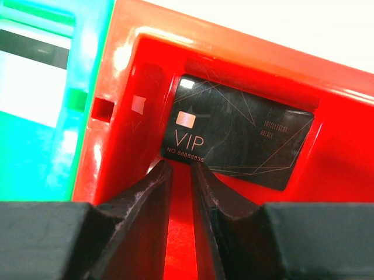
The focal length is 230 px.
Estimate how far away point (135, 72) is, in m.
0.088
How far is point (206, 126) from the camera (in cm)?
14.4
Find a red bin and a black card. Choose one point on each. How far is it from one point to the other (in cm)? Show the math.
Red bin: at (339, 146), depth ~ 13.2 cm
Black card: at (236, 140), depth ~ 14.5 cm
Difference in the image plane ~ 5.7 cm
Depth difference = 14.5 - 13.2 = 1.3 cm
Straight-line distance = sqrt(difference in the image plane**2 + depth difference**2) = sqrt(5.7**2 + 1.3**2) = 5.8 cm
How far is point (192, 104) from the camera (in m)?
0.142
